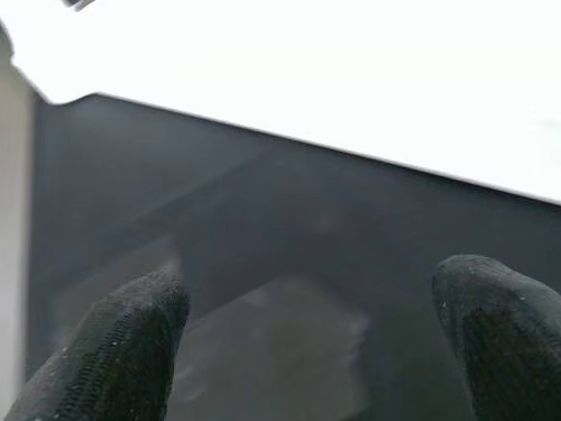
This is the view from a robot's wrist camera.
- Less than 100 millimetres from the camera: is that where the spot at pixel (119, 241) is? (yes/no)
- No
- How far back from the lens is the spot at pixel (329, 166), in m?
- About 0.257 metres
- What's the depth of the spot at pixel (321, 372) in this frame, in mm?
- About 184 millimetres
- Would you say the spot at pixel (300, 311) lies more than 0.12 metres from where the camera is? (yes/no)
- Yes
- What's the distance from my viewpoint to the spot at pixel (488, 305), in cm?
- About 7.9 centimetres
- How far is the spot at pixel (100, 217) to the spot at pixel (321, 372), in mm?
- About 191 millimetres
